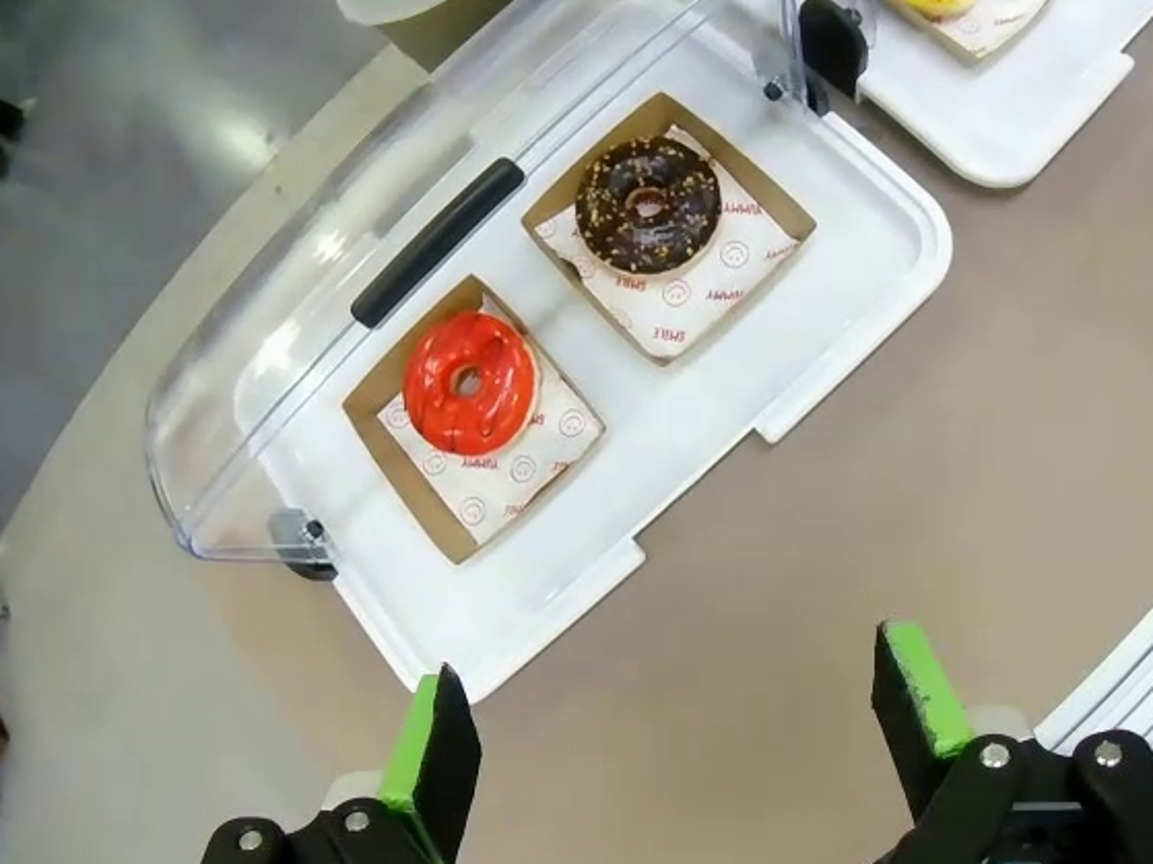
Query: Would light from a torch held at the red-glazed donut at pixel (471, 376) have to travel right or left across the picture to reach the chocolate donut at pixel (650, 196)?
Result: Right.
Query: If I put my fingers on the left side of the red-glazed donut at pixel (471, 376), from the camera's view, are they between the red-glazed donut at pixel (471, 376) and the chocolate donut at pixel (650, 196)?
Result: No.
